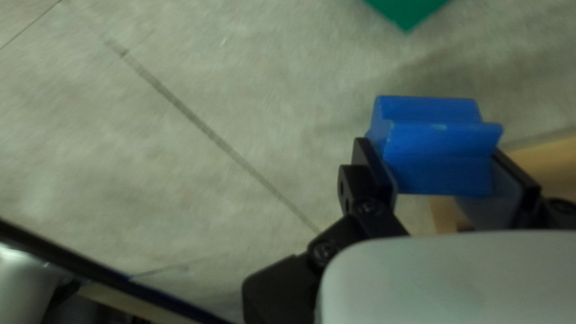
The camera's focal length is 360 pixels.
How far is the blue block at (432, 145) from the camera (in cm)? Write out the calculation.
Real size: about 3.9 cm
Edges: (431, 194), (435, 97)
Apparent size = sqrt((435 - 431)^2 + (194 - 97)^2) = 97 px
Depth = focal length * real size / apparent size = 360 * 3.9 / 97 = 14.5 cm
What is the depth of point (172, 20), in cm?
19.8
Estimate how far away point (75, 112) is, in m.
0.262
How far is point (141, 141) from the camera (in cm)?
28.3
